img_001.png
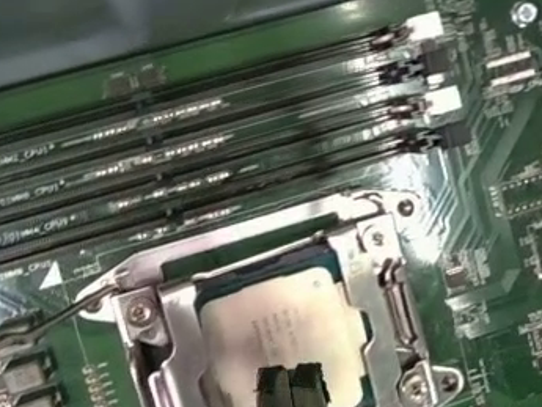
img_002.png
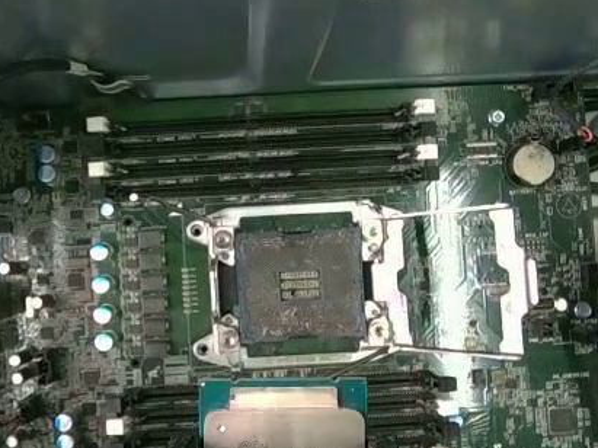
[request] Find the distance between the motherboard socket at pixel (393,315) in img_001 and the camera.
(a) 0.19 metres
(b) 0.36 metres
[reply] a
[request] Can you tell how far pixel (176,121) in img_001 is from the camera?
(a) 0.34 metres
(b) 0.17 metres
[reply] b
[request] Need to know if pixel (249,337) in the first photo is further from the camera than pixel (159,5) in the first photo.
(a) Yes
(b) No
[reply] a
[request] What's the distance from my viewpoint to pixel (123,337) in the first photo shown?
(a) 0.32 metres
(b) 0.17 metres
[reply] b
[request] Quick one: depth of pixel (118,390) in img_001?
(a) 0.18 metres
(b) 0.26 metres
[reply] a
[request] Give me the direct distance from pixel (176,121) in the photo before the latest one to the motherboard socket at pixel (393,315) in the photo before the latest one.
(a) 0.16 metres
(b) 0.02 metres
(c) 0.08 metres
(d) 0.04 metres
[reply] c
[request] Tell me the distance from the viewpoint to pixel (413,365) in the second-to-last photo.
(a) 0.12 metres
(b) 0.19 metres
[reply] b
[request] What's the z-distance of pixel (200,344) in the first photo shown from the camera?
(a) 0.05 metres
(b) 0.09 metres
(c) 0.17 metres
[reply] c
